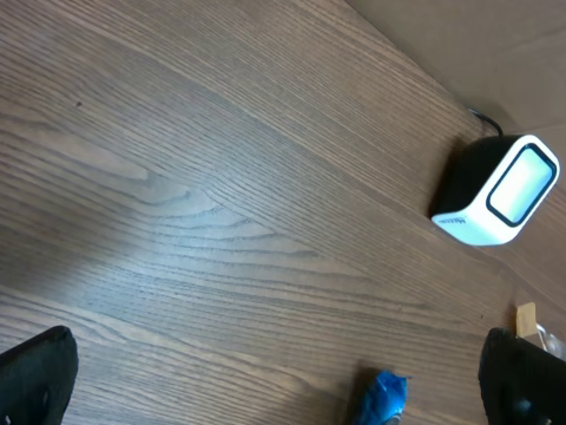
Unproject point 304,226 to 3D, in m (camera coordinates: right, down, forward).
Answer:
(0.022, 0.014, 0.393)

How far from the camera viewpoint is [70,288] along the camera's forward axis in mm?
293

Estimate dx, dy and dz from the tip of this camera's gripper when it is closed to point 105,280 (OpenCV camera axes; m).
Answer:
(-0.140, 0.021, 0.210)

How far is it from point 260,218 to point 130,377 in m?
0.177

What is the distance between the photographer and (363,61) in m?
0.422

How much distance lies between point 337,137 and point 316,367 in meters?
0.245

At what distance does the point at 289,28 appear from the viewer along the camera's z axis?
14.90 inches

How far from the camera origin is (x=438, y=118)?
1.571 ft

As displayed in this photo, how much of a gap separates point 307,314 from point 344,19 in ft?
1.030

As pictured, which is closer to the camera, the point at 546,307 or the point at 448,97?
the point at 448,97

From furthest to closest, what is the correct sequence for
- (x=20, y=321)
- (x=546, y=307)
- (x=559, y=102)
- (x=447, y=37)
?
(x=546, y=307)
(x=559, y=102)
(x=447, y=37)
(x=20, y=321)

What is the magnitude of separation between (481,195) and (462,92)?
0.478 ft

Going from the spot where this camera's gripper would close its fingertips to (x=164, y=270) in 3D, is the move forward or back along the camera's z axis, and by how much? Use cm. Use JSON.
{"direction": "forward", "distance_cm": 23.2}

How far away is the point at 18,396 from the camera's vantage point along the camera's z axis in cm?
7.1

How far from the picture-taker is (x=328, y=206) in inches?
15.98

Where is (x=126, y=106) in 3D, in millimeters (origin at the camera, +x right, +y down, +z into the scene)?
(-128, -86, 310)

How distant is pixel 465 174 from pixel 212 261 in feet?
1.019

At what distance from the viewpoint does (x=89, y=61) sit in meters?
0.296

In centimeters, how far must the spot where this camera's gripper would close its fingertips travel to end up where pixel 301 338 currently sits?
31.5

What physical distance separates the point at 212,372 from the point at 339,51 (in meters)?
0.346

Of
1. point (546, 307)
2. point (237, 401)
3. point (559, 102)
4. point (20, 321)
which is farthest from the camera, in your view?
point (546, 307)

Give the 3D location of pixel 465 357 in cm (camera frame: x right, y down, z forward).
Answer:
(24.4, 19.4, 51.7)

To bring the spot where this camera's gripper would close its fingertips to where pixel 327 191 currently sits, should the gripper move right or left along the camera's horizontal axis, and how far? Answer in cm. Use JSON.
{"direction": "right", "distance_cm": 5.0}

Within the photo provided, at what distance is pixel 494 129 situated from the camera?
1.738 ft

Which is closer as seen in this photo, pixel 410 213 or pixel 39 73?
pixel 39 73

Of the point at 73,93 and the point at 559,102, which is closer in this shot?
the point at 73,93

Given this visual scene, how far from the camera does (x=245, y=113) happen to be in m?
0.359
